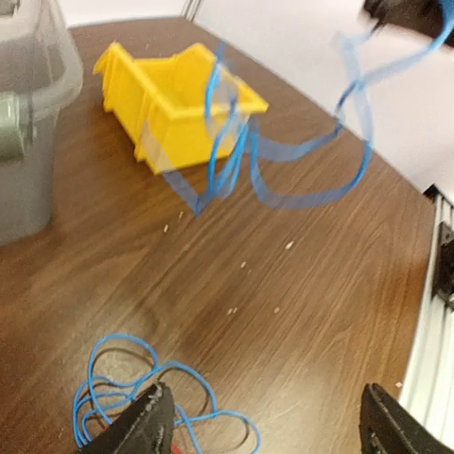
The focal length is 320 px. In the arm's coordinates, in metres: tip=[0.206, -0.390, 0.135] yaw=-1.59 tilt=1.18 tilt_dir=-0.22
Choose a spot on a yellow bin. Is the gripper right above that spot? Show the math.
Yellow bin: at (155, 96)
Where the gripper would land: (184, 429)
Error right in the picture ≈ -0.085 m
Error up in the picture ≈ 0.225 m
Picture right, in the arm's axes = (cos(yaw), sin(yaw)) = (cos(-1.59), sin(-1.59)) = (-0.019, -1.000)
Picture up, in the arm's axes = (-sin(yaw), cos(yaw)) = (1.000, -0.019)
Move = error right * picture right + error up * picture up = -0.085 * (-0.019, -1.000) + 0.225 * (1.000, -0.019) = (0.227, 0.081) m
Goal = tip + move = (0.206, -0.390) + (0.227, 0.081) = (0.433, -0.309) m
Distance to move = sqrt(0.227^2 + 0.081^2) = 0.241 m
Lined up (within 0.02 m)? 0.241 >= 0.02, so no
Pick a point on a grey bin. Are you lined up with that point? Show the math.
Grey bin: at (16, 63)
Where the gripper would land: (184, 429)
Error right in the picture ≈ -0.262 m
Error up in the picture ≈ 0.270 m
Picture right, in the arm's axes = (cos(yaw), sin(yaw)) = (cos(-1.59), sin(-1.59)) = (-0.019, -1.000)
Picture up, in the arm's axes = (-sin(yaw), cos(yaw)) = (1.000, -0.019)
Move = error right * picture right + error up * picture up = -0.262 * (-0.019, -1.000) + 0.270 * (1.000, -0.019) = (0.275, 0.257) m
Goal = tip + move = (0.206, -0.390) + (0.275, 0.257) = (0.481, -0.133) m
Distance to move = sqrt(0.275^2 + 0.257^2) = 0.376 m
Lined up (within 0.02 m)? 0.376 >= 0.02, so no
